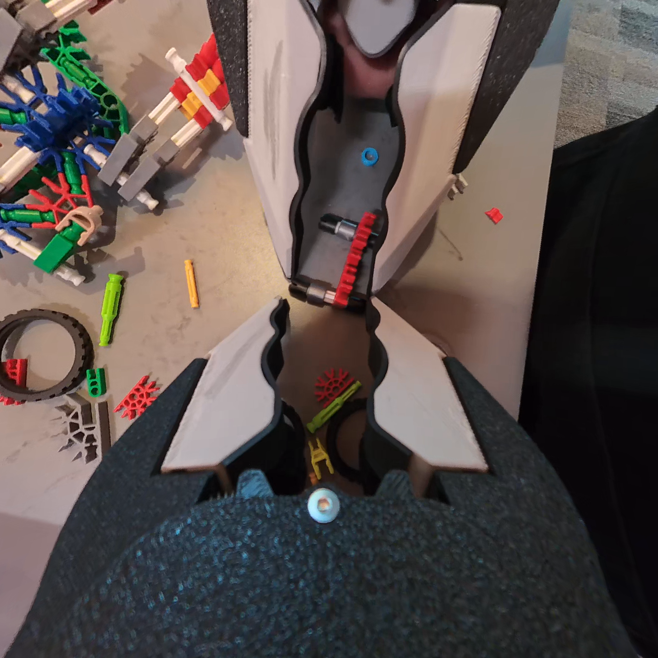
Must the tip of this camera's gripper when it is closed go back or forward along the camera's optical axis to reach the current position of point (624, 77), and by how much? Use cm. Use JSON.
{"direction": "forward", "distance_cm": 116.4}

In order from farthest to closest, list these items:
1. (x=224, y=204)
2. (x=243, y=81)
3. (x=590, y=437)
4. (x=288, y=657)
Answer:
(x=224, y=204) > (x=590, y=437) > (x=243, y=81) > (x=288, y=657)

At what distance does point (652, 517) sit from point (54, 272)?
287mm

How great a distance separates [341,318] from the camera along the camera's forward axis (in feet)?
0.514

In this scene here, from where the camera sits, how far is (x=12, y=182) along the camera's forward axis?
0.119m

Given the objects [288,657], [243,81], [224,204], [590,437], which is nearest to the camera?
[288,657]

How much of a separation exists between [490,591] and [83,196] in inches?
7.68

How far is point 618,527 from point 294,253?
185 mm

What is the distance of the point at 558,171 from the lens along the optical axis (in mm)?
183

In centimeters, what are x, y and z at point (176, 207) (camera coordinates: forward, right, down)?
(15.2, -8.4, -6.7)

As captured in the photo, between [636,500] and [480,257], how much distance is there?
129 mm

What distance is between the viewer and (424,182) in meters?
0.103

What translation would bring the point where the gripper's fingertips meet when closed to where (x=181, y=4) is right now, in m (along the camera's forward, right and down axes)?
(0.007, -0.085, -0.171)

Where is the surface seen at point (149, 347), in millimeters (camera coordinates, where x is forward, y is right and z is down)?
(147, -95, 10)

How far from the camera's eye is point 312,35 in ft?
0.280

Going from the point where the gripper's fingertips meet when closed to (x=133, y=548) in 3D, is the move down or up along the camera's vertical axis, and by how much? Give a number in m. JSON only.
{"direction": "down", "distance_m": 0.052}

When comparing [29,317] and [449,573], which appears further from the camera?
[29,317]

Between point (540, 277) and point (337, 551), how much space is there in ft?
0.618

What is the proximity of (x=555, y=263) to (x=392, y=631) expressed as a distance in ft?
0.615

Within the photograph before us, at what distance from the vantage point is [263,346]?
0.319ft

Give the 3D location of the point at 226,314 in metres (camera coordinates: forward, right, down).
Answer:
(0.151, -0.056, -0.008)

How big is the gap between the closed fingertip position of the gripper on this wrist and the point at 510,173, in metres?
0.140

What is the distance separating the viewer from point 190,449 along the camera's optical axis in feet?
0.213

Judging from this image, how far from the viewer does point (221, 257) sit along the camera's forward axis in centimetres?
15.3

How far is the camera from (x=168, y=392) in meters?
0.080

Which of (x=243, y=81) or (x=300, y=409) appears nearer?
(x=243, y=81)
